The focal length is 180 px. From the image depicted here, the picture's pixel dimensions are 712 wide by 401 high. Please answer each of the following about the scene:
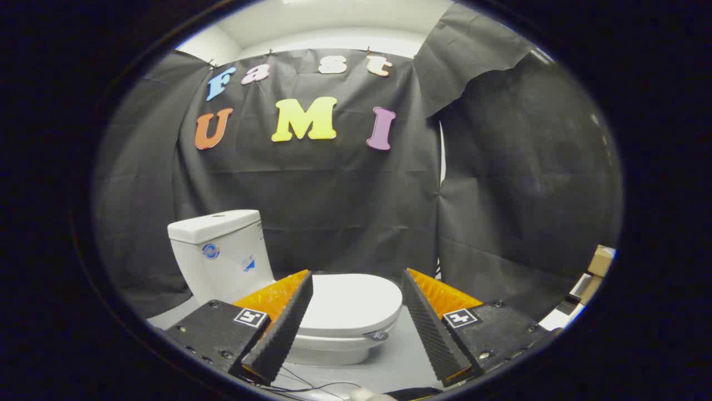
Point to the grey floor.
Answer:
[400, 356]

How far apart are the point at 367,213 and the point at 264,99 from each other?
112.8 cm

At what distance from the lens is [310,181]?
1024 mm

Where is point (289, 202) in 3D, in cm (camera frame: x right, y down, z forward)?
(-43.4, -0.3, 102.9)

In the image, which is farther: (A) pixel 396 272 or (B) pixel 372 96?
(A) pixel 396 272

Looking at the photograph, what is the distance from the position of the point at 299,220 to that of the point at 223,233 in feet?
2.32

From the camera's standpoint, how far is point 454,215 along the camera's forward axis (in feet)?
2.63

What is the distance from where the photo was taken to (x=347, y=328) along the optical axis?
0.34m

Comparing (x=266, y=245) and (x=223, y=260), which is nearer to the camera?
(x=223, y=260)

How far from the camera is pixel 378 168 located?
1.06 meters

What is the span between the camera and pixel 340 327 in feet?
1.13

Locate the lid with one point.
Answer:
(347, 303)

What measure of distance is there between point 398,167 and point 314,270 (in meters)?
0.97

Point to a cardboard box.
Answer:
[601,258]

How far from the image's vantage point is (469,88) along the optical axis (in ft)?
1.79

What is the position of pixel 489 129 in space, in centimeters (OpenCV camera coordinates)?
(52.8, -34.7, 53.3)

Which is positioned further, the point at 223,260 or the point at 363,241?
the point at 363,241

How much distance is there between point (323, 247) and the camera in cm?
112.2

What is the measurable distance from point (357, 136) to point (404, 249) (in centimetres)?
87.7

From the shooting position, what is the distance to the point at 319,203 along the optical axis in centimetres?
105.9
